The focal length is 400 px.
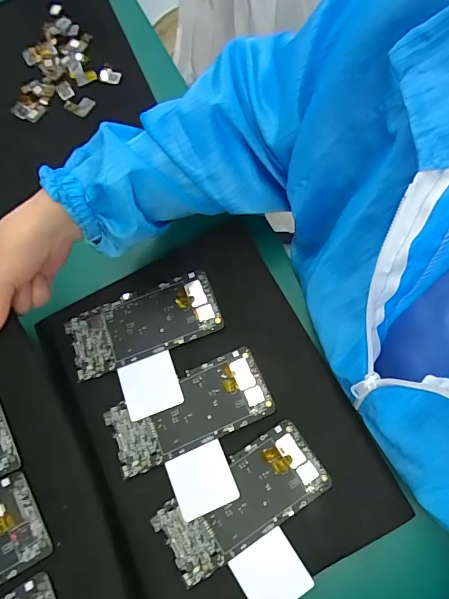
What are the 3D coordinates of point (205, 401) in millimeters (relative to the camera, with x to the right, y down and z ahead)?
(-17, 101, 381)

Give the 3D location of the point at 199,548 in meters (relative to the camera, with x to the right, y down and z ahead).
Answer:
(-0.021, 0.222, 0.332)

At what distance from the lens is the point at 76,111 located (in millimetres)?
547

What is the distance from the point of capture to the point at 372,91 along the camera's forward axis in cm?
24.9

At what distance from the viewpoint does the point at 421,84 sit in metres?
0.199

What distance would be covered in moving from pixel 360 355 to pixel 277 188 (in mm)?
178

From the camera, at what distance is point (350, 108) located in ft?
0.870

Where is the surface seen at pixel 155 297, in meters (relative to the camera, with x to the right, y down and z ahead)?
(-0.071, 0.001, 0.432)

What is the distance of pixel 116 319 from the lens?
1.404 feet

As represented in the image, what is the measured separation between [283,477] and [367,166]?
10.53 inches

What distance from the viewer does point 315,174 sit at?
0.307 metres

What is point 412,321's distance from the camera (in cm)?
25.5

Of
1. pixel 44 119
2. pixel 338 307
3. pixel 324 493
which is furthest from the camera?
pixel 44 119

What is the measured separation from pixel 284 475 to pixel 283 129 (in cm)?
29.0

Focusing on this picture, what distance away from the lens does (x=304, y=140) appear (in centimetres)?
29.6

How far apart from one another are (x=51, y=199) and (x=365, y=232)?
0.240m

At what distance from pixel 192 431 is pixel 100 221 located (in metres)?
0.205

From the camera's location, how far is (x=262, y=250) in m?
0.426

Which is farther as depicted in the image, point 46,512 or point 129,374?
point 129,374

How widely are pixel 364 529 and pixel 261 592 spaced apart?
10.4cm

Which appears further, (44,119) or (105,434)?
(44,119)

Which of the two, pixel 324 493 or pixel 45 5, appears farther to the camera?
pixel 45 5

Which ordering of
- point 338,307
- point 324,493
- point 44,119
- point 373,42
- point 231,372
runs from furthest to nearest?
point 44,119 → point 231,372 → point 324,493 → point 338,307 → point 373,42
